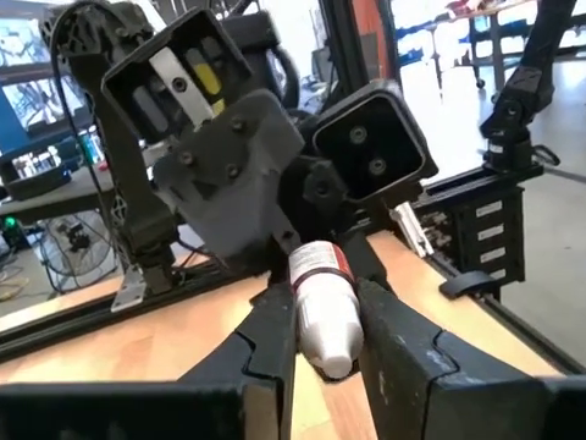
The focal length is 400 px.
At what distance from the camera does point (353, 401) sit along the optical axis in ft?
1.14

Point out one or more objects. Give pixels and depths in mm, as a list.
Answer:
- small bottle [326,307]: 91 mm

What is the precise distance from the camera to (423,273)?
49.7 centimetres

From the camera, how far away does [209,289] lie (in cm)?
60.5

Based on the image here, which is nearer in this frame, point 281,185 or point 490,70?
point 281,185

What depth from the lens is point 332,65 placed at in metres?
0.55

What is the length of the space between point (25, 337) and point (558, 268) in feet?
6.49

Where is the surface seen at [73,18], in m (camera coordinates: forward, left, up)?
(0.352, 0.198, 0.182)

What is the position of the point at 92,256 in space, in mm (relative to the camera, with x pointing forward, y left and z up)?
(3058, 1578, -283)

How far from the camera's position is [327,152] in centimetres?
19.6

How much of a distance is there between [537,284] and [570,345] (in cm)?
38.3

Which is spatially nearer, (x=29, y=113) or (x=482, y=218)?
(x=482, y=218)

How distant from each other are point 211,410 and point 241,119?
128 mm

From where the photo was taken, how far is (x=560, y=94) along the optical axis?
420.2cm

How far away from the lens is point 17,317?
68.7 centimetres

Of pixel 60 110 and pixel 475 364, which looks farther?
pixel 60 110

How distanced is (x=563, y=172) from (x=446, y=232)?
7.950ft

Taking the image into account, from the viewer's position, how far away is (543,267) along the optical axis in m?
1.81
